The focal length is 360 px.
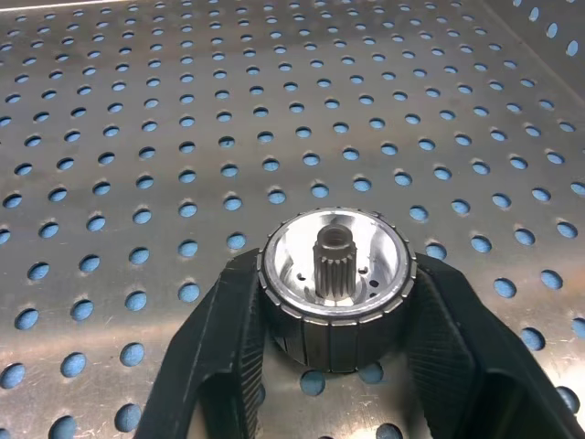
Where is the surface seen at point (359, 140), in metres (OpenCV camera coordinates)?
(0.030, -0.033, 0.150)

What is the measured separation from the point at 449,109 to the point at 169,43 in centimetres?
15.0

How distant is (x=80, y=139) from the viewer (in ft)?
0.508

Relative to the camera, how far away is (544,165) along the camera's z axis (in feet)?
0.462

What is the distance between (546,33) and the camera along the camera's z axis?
7.12 inches

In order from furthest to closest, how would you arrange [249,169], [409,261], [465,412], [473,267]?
[249,169] > [473,267] > [409,261] > [465,412]

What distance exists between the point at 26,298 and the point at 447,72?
20.0cm

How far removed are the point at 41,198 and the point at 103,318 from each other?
60 mm

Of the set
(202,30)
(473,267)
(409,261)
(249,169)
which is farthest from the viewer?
(202,30)

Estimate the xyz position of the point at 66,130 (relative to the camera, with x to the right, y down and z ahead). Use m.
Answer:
(-0.098, -0.039, 0.158)

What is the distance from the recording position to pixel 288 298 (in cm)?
7.9

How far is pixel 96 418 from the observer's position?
0.304 feet

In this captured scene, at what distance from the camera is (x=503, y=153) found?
0.477 feet

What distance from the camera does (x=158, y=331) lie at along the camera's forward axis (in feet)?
0.347

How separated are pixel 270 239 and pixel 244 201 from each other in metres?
0.046

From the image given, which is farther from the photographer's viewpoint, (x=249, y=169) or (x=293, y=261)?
(x=249, y=169)

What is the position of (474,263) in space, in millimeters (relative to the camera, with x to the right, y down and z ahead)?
(61, 15, 117)

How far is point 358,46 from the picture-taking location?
0.193 m

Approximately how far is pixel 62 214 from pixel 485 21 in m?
0.240

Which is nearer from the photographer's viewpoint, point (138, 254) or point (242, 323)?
point (242, 323)

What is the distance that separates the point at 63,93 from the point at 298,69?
115mm

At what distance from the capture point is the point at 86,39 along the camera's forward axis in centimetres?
20.2

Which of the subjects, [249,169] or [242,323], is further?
[249,169]
